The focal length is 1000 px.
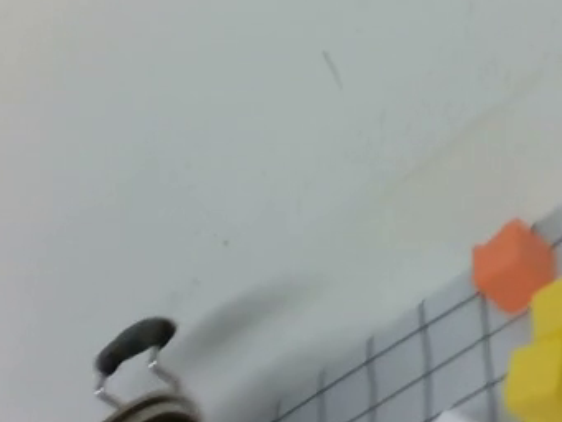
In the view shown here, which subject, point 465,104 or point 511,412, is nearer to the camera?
point 511,412

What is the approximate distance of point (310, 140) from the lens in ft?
2.018

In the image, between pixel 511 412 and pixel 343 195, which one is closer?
pixel 511 412

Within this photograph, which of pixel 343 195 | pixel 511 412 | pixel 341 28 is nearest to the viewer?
pixel 511 412

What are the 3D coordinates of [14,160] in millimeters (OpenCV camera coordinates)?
(-169, -32, 641)

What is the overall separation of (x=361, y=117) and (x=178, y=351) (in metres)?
0.241

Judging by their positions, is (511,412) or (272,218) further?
(272,218)

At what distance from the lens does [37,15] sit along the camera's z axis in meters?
0.576

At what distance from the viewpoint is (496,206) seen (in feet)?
2.091

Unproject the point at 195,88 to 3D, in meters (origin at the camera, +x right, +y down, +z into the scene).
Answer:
(-0.051, -0.073, 0.598)

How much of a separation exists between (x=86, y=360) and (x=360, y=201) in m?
0.251

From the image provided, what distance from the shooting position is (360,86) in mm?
590

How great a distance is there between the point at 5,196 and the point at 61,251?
54mm

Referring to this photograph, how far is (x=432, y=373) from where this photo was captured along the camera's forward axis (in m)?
0.631

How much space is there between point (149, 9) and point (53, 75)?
75 millimetres

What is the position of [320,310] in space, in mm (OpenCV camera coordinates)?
(28, 70, 700)

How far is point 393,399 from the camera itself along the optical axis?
64.4 cm

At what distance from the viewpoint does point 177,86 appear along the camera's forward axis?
598mm

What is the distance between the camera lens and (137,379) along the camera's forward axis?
2.233ft

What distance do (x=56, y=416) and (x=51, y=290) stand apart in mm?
135

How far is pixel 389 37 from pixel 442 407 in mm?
224

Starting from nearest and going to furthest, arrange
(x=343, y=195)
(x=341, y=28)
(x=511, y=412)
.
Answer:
(x=511, y=412) → (x=341, y=28) → (x=343, y=195)

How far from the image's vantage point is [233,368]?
74.1 cm
